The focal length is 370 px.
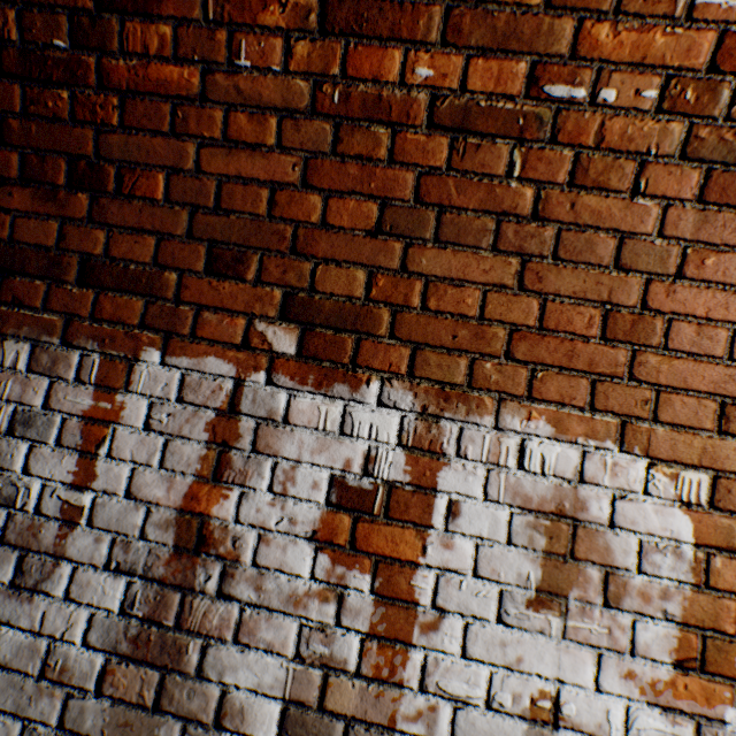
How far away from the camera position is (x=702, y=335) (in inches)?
36.9

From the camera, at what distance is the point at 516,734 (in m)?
0.85

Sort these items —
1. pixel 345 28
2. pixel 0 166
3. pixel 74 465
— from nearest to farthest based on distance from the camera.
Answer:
pixel 345 28 → pixel 74 465 → pixel 0 166

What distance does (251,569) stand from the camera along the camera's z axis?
95 cm

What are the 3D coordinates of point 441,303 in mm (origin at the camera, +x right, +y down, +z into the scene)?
(198, -176, 997)

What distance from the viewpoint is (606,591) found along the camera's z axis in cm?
89

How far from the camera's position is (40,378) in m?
1.07

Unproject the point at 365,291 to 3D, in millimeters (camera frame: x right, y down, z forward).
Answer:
(-8, -211, 1016)

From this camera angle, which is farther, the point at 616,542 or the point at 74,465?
the point at 74,465

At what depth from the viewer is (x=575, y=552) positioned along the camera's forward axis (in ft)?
2.99

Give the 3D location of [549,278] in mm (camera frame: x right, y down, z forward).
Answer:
(478, -235, 972)

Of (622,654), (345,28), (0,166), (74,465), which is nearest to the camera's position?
(622,654)

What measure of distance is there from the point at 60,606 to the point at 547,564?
49.5 inches

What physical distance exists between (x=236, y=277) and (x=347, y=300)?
33cm

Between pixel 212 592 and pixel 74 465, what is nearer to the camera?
pixel 212 592

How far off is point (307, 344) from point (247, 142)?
59cm

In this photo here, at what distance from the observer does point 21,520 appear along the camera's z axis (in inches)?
39.7

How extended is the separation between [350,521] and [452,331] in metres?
0.57

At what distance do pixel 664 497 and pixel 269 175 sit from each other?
1.33 meters

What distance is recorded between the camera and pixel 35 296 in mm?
1097

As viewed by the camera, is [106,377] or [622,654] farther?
[106,377]

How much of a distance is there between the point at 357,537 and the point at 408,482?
0.63ft

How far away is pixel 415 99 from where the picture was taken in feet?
3.13
